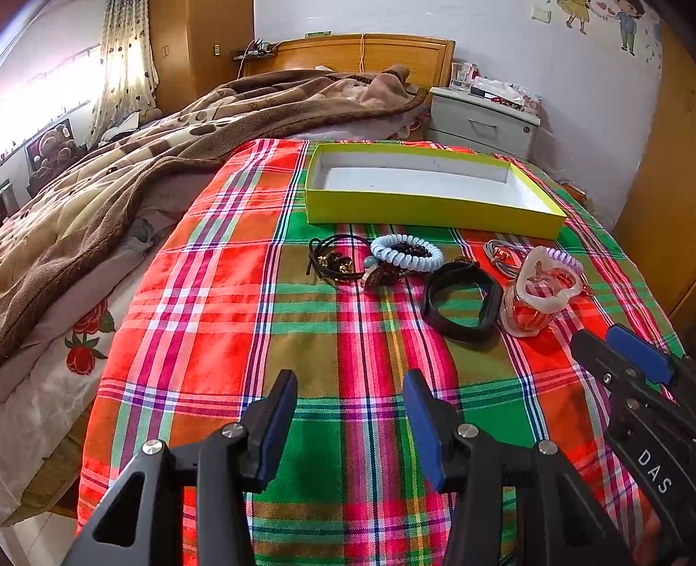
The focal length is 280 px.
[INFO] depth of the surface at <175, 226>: 44 cm.
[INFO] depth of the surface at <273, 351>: 16 cm.
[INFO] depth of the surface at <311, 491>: 10 cm.
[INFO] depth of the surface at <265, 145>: 41 cm.
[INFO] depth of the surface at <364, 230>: 25 cm.
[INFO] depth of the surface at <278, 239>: 23 cm.
